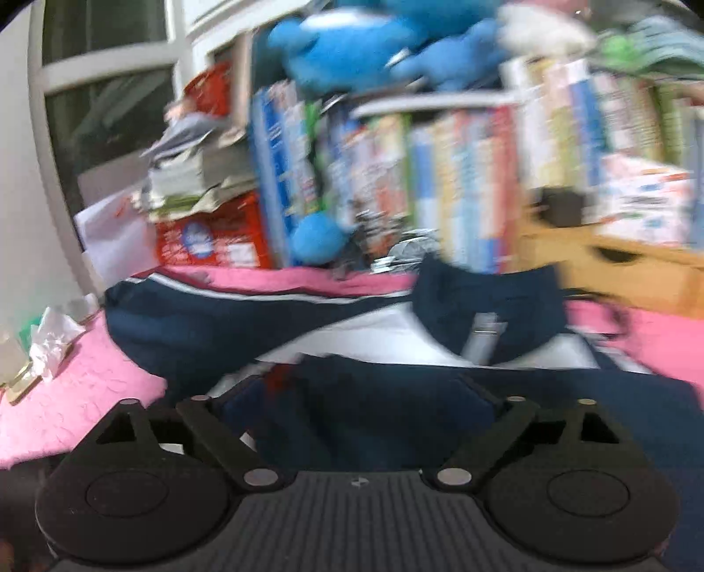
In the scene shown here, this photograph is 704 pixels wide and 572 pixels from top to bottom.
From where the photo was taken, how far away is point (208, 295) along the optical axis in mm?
493

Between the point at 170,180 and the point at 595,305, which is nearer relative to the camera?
the point at 595,305

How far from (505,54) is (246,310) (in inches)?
18.27

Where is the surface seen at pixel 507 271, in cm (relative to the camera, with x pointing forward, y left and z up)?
(37.5, -18.2, 4.2)

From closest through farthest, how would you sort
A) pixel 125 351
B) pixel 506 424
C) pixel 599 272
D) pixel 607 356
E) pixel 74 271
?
pixel 506 424 → pixel 607 356 → pixel 599 272 → pixel 125 351 → pixel 74 271

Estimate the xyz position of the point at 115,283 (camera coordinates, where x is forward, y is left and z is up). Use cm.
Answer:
(55.8, 51.2, 4.7)

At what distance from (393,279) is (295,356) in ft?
0.60

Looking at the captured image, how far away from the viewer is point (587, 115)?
27.5 centimetres

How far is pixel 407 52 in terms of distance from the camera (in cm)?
31.4

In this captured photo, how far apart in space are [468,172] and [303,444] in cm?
34.3

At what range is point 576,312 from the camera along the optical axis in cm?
32.0

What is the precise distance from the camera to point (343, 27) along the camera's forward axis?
30.6 centimetres

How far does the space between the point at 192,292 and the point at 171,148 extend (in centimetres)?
24.5

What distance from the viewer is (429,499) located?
0.165 feet

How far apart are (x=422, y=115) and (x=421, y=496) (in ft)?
1.33

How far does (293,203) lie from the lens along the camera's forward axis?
0.45m

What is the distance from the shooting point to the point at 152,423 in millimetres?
72

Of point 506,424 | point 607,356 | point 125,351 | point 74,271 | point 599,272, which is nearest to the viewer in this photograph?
point 506,424

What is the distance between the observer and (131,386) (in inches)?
12.54

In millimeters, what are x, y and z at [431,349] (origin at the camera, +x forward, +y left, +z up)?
(296, -66, -39)

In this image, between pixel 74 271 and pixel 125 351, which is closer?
pixel 125 351

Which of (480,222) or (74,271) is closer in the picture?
(480,222)

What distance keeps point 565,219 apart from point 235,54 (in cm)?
48.8
